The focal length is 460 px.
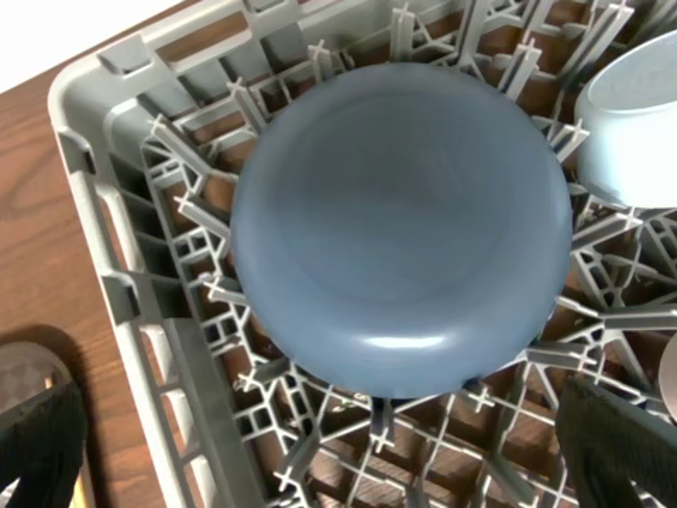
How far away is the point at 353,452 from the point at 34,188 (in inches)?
13.01

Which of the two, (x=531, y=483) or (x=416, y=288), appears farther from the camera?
(x=531, y=483)

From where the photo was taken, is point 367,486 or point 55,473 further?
point 367,486

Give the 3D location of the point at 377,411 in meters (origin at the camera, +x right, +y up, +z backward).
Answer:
(0.024, -0.097, -0.282)

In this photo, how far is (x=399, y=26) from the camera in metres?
0.271

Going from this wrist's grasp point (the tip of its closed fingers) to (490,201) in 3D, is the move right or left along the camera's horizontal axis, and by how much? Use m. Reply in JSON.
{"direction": "right", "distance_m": 0.077}

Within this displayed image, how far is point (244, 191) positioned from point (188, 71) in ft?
0.390

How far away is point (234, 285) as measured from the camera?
1.050 feet

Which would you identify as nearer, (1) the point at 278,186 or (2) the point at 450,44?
(1) the point at 278,186

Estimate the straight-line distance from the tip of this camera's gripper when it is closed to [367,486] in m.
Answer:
0.243

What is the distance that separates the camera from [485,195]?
22.5 centimetres

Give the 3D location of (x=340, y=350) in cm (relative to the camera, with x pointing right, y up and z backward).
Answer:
(0.1, -4.8, -22.7)

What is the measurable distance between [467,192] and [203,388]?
201mm

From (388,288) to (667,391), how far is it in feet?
0.574

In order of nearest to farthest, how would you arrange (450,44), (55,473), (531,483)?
(55,473) < (531,483) < (450,44)

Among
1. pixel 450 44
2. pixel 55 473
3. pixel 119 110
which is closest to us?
pixel 55 473

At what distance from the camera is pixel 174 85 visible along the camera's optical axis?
31.5cm

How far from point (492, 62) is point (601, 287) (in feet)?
0.572

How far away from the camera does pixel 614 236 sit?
30.6cm

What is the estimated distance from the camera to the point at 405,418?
0.307 m

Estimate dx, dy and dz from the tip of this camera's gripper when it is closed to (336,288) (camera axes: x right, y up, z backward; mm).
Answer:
(2, 18, -130)

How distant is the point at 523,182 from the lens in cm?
22.7

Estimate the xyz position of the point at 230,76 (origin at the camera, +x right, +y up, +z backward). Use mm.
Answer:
(-80, 130, -333)

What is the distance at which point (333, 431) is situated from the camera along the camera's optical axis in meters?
0.309

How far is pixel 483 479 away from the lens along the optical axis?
29.6cm

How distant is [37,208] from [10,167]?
0.156ft

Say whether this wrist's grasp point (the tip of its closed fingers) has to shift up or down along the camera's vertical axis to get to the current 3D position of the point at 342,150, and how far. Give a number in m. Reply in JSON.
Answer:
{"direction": "up", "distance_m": 0.089}
